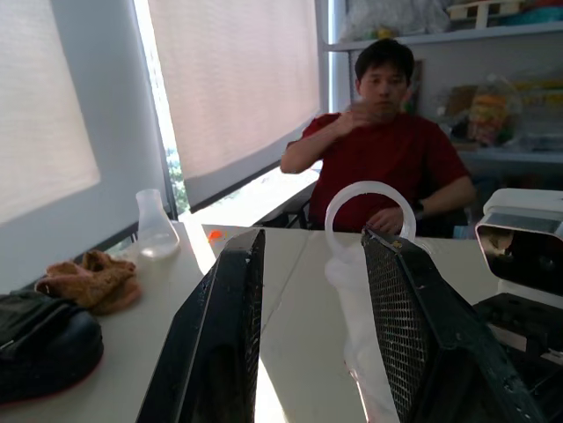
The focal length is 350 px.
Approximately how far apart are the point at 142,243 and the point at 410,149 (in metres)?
0.896

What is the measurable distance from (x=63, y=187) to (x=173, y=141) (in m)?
0.383

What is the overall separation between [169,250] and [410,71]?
0.875 meters

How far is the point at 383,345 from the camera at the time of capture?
89 millimetres

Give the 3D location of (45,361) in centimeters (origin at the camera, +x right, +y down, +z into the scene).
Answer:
(-28.0, 17.7, 40.9)

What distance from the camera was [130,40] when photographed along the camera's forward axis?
3.148ft

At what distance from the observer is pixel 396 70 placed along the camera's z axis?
1.036 m

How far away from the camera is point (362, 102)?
1.140m

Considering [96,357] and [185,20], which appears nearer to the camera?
[96,357]

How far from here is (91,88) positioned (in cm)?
87.9

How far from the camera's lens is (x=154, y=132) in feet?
3.544

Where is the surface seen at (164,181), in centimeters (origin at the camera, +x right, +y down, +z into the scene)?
(-38.5, -10.3, 113.9)

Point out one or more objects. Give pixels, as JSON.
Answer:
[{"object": "person", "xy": [387, 151]}]

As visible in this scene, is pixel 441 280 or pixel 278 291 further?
pixel 278 291

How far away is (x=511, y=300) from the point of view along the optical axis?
0.184m

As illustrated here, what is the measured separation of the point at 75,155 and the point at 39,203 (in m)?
0.145

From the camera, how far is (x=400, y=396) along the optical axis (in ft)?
0.245
